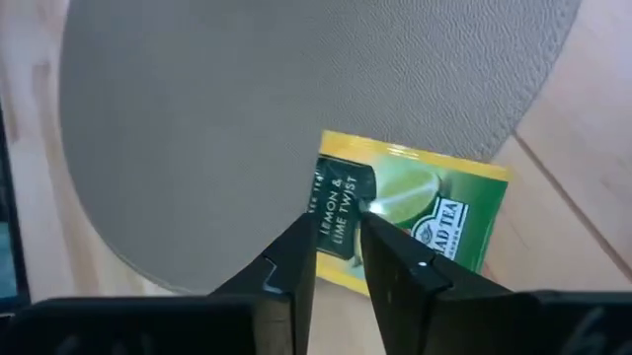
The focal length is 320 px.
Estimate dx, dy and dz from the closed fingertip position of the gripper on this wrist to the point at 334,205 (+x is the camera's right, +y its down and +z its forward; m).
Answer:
(-0.002, -0.006, 0.030)

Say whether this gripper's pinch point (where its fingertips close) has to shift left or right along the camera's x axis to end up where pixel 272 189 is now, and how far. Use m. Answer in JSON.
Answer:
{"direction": "left", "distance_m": 0.032}

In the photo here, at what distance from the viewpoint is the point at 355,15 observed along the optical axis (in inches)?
6.09

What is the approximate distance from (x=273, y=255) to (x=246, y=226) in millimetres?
102

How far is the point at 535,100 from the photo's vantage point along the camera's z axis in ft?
0.383

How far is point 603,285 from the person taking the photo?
103 mm

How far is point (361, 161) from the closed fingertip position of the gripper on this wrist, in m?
0.036

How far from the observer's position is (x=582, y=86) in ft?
0.363

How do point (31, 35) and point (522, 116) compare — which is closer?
point (522, 116)

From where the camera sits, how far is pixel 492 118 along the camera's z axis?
0.122 m

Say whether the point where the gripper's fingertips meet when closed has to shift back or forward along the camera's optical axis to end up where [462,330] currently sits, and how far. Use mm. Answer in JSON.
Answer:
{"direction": "back", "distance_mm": 58}

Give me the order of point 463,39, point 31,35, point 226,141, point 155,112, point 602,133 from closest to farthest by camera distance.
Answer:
point 602,133 → point 463,39 → point 226,141 → point 155,112 → point 31,35

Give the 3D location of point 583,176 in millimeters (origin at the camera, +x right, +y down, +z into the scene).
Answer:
(91, 0, 108)

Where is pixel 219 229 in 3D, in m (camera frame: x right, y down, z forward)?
(-0.053, 0.030, 0.180)

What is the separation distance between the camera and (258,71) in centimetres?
17.9

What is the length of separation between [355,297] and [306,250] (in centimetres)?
7.5

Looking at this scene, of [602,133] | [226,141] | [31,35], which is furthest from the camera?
[31,35]

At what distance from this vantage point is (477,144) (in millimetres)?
124

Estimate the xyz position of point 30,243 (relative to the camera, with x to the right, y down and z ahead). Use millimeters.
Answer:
(-254, 60, 284)

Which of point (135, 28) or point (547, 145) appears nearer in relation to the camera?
point (547, 145)

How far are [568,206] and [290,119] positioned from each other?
4.76 inches

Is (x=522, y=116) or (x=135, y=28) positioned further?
(x=135, y=28)

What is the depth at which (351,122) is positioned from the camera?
150 millimetres

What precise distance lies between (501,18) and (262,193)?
13.1cm

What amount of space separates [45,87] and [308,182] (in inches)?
11.94

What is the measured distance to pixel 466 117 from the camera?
0.416ft

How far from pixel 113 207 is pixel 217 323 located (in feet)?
0.781
